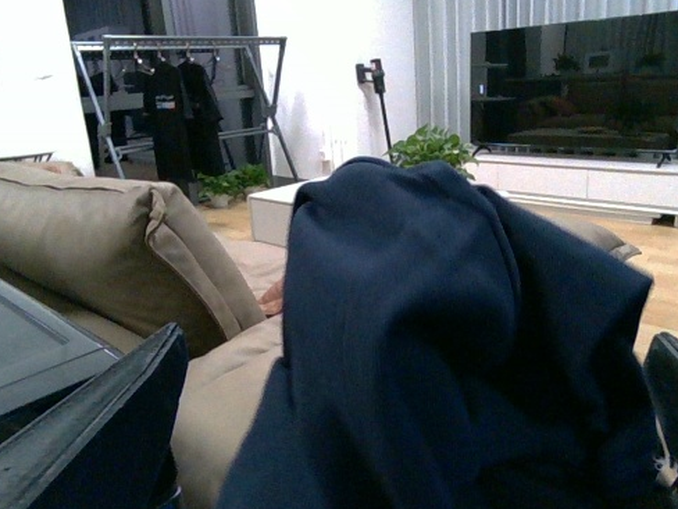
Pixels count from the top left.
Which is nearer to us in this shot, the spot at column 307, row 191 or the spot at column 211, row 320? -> spot at column 307, row 191
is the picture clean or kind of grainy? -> kind of grainy
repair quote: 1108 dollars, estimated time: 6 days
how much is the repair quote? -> 1108 dollars
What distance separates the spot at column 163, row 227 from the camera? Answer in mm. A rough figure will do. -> 726
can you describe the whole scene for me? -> it's a living room with a beige couch, a wood floor and a tv on a low white cabinet. a dark navy cloth is bunched up right in front of the camera, between dark gripper parts at the edges. behind it there's a metal rack with dark clothes hanging on it and some green plants.
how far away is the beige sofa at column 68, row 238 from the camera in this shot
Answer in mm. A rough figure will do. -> 802
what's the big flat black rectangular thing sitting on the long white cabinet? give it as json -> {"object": "tv"}
